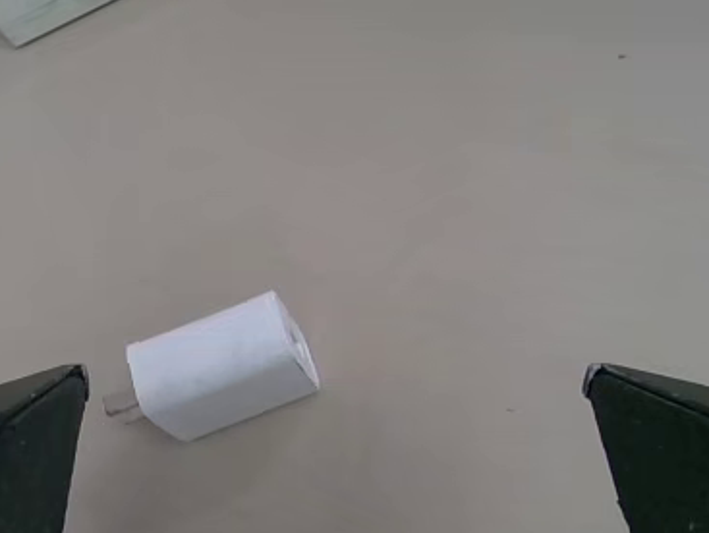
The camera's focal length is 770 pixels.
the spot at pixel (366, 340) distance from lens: 0.22 meters
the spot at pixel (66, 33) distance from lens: 0.32 meters
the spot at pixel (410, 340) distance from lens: 0.22 meters
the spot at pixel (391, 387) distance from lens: 0.21 meters
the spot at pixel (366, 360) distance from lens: 0.22 meters
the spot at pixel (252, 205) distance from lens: 0.25 meters
